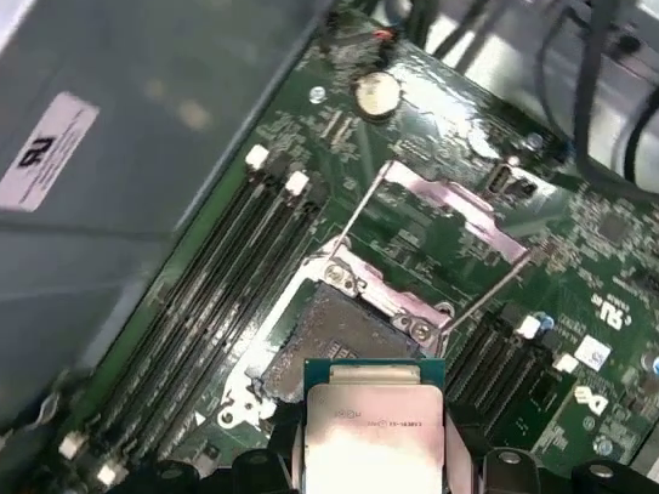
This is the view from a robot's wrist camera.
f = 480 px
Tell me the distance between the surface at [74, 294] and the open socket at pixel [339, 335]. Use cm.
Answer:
Best guess: 10.7 cm.
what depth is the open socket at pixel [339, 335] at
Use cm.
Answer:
The open socket at pixel [339, 335] sits about 21.7 cm away.
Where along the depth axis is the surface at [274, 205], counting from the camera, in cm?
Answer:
I'd estimate 21.7 cm.
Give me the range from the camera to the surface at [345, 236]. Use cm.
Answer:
Roughly 22.0 cm from the viewpoint.
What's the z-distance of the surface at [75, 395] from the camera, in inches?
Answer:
Approximately 8.8 in.
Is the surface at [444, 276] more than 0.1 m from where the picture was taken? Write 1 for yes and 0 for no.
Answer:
1
